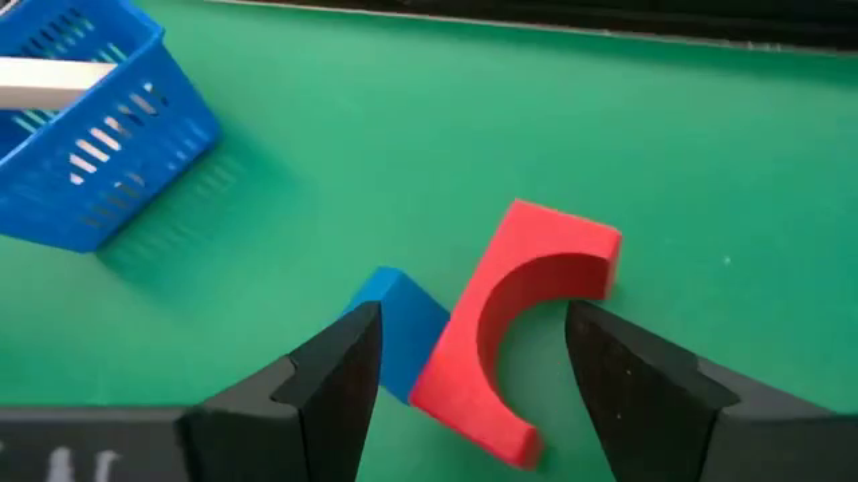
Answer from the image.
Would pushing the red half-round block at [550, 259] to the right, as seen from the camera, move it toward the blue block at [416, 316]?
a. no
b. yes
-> a. no
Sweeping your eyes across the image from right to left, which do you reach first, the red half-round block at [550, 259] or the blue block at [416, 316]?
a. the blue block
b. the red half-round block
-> b. the red half-round block
